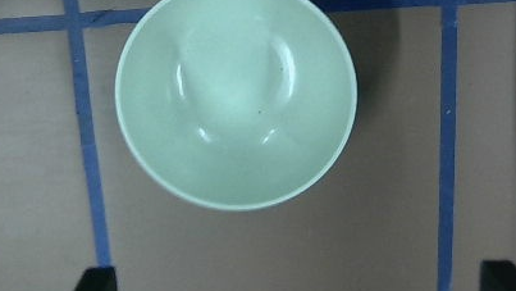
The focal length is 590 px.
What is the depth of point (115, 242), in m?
0.418
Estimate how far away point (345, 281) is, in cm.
41.8
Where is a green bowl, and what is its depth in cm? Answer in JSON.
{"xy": [236, 82], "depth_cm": 38.3}
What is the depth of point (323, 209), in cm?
40.6
